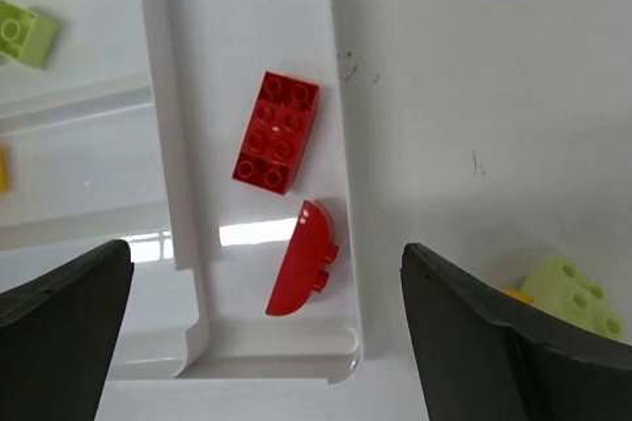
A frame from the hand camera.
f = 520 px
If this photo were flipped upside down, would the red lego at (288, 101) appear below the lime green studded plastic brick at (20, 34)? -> no
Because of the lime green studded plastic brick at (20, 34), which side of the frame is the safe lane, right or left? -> right
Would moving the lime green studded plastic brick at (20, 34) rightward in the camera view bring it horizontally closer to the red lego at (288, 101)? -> yes
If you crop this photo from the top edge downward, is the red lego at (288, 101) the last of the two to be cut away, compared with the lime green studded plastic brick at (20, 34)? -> yes
